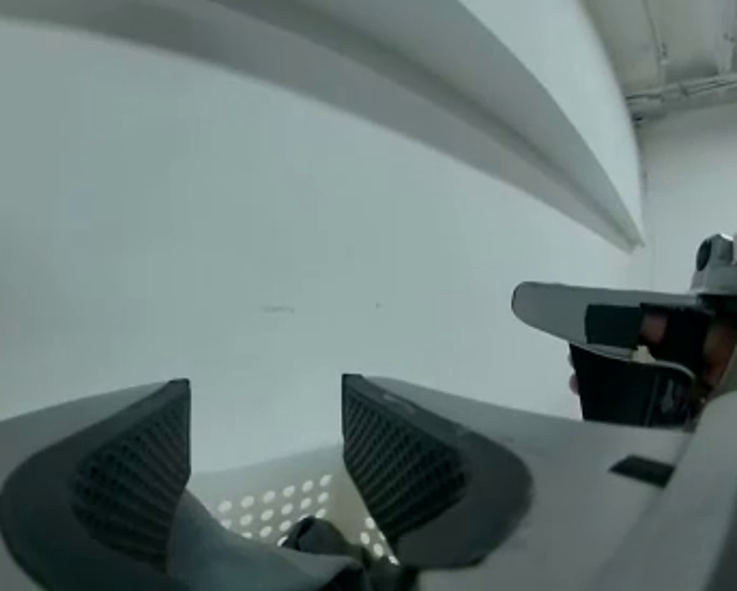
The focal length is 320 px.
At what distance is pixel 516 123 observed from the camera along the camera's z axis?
761 mm

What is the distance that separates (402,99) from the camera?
1.663ft

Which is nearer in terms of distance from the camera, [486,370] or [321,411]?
[321,411]

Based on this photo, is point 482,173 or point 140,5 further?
point 482,173

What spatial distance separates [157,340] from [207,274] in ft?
0.293

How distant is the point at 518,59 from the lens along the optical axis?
487 millimetres

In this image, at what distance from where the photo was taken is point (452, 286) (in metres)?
0.658

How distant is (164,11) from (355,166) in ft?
1.067

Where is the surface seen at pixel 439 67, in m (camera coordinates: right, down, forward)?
(0.156, -0.405, 0.525)

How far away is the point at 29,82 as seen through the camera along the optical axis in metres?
0.148

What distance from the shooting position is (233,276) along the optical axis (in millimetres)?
341

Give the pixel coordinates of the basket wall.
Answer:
[273,497]

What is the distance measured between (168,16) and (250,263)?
31.0 cm

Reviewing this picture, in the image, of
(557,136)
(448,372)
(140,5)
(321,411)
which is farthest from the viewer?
(557,136)

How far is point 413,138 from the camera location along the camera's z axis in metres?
0.534

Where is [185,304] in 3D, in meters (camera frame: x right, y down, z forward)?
(-0.188, 0.015, 0.307)

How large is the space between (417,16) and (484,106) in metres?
0.349

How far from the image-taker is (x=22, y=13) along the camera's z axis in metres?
0.117
